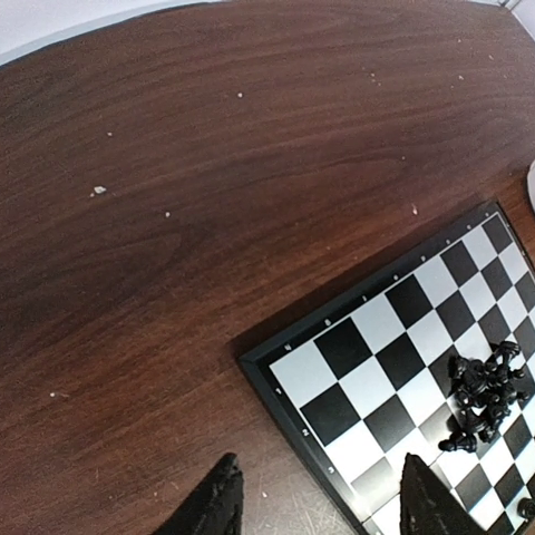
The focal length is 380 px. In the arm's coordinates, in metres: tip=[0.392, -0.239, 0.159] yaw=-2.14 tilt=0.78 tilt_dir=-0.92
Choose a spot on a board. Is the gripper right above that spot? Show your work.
Board: at (351, 381)
Where the gripper would land: (248, 424)
Error right in the image: about 0.065 m
Error up in the image: about 0.030 m
Image right, in the arm's axes = (cos(yaw), sin(yaw)) = (cos(-2.14), sin(-2.14)) = (-0.539, -0.842)
Image up, in the arm's axes = (-sin(yaw), cos(yaw)) = (0.842, -0.539)
Move = error right * image right + error up * image up = 0.065 * (-0.539, -0.842) + 0.030 * (0.842, -0.539) = (-0.010, -0.071) m
Target = tip + move = (0.392, -0.239) + (-0.010, -0.071) = (0.382, -0.310) m
Length of the move = sqrt((-0.010)^2 + (-0.071)^2) = 0.072 m
Lined up (within 0.02 m)? 0.072 >= 0.02, so no
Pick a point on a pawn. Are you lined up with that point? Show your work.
Pawn: at (458, 440)
Where the gripper would land: (248, 424)
Error right in the image: about 0.153 m
Error up in the image: about -0.018 m
Image right, in the arm's axes = (cos(yaw), sin(yaw)) = (cos(-2.14), sin(-2.14)) = (-0.539, -0.842)
Image up, in the arm's axes = (-sin(yaw), cos(yaw)) = (0.842, -0.539)
Move = error right * image right + error up * image up = 0.153 * (-0.539, -0.842) + (-0.018) * (0.842, -0.539) = (-0.098, -0.119) m
Target = tip + move = (0.392, -0.239) + (-0.098, -0.119) = (0.294, -0.358) m
Length of the move = sqrt((-0.098)^2 + (-0.119)^2) = 0.154 m
Lined up (within 0.02 m)? 0.154 >= 0.02, so no
